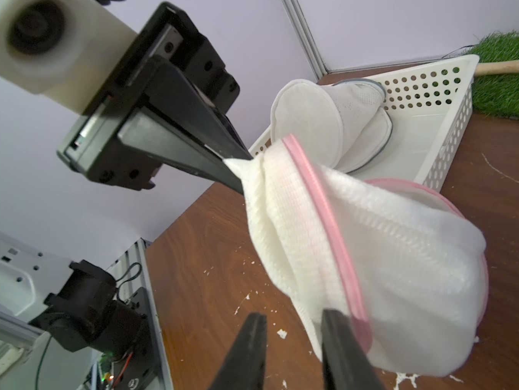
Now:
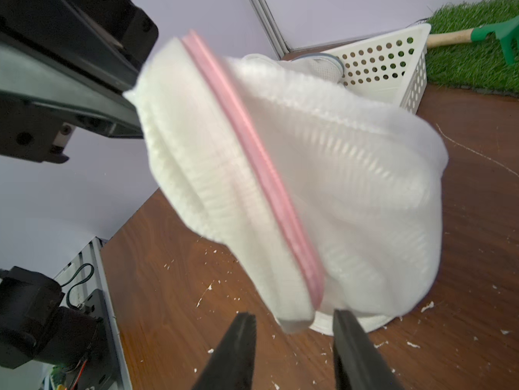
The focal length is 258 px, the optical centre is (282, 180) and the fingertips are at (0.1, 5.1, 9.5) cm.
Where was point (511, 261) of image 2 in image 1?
out of view
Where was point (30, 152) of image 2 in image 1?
[135, 183]
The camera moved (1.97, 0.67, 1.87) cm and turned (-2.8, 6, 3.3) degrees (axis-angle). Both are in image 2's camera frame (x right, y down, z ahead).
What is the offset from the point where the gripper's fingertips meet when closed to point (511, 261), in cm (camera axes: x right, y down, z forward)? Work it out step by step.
Match in image 1: out of view, so can't triangulate
Depth ≈ 21.2 cm
Right of the camera ≈ 18.8 cm
Down from the camera ≈ 6.2 cm
Offset = (right, down, depth) − fingertips = (18.8, 6.2, 21.2) − (0.1, 5.1, 9.5) = (18.7, 1.1, 11.7) cm
If I closed now, would that point be between the fingertips? no
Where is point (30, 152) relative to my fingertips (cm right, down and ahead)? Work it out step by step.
Match in image 1: (135, 183)
Lens distortion: small
Without the rotation = (135, 183) rotated by (2.8, -6, -3.3) degrees = (97, 180)
Shift in x = 97 − 30 = 67 px
Pixels from centre = 97 − 282 = -185 px
Depth = (focal length × move right − pixels from centre × move ahead) ÷ shift = (258 × 1.97 − (-185) × 1.87) ÷ 67 = (508.26 − (-345.95)) ÷ 67 = 854.21 ÷ 67 = 12.7 cm
Right of the camera = (x − centre x) × depth ÷ focal length = (30 − 282) × 12.7 ÷ 258 = -12.4 cm
Down from the camera = (y − centre y) × depth ÷ focal length = (152 − 180) × 12.7 ÷ 258 = -1.4 cm
Offset = (right, down, depth) − fingertips = (-12.4, -1.4, 12.7) − (0.1, 5.1, 9.5) = (-12.5, -6.5, 3.2) cm
If I closed now, would that point be between the fingertips? no
